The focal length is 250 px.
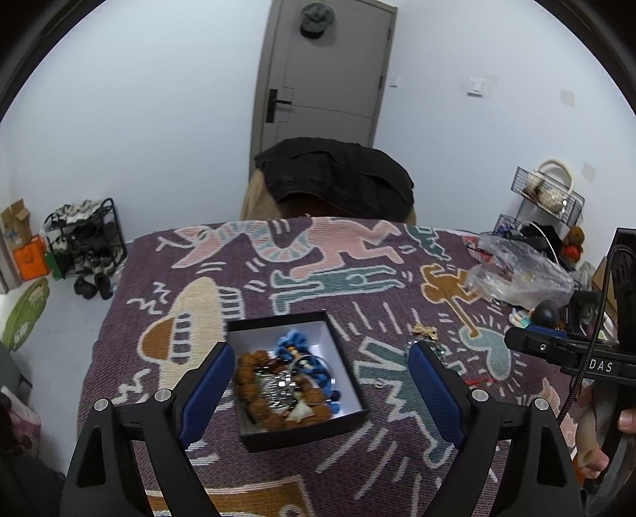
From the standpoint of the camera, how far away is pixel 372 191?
65.2cm

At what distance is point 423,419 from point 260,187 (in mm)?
603

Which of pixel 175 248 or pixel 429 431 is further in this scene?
pixel 175 248

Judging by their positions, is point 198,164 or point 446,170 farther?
point 198,164

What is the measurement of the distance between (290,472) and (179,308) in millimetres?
242

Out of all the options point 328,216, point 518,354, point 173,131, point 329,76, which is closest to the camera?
point 518,354

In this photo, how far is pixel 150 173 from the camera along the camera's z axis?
121.8cm

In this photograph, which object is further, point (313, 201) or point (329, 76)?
point (329, 76)

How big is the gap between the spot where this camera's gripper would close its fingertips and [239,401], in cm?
10.7

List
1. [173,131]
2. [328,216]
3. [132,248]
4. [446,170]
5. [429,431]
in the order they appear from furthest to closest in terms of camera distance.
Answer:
1. [173,131]
2. [446,170]
3. [328,216]
4. [132,248]
5. [429,431]

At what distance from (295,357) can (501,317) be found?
397mm

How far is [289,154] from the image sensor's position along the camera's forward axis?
24.00 inches

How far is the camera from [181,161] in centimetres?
126.5

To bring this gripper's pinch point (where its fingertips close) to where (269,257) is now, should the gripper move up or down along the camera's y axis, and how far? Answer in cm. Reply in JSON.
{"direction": "up", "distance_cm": 6.7}

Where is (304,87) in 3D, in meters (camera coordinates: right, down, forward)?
(-0.099, -1.205, 1.217)

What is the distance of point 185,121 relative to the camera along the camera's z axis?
111.3 cm

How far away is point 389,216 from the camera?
0.656m

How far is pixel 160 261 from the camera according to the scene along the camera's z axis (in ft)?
1.154

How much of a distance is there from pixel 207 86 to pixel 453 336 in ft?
5.483

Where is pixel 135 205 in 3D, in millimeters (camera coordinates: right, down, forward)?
(-1285, -492, 1292)

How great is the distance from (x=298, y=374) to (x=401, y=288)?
9.70 inches

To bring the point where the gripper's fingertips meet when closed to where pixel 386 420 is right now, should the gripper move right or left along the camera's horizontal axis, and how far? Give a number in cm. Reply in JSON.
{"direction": "right", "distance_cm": 6.8}

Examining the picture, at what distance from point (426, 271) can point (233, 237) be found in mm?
370

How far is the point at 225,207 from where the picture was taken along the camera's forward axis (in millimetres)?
1585

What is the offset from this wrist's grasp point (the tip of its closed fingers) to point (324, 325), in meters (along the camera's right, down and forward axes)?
(0.004, 0.017, 0.124)

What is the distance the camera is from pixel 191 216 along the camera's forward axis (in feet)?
5.023

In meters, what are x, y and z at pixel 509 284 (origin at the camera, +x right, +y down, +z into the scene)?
(0.367, 0.015, 0.372)
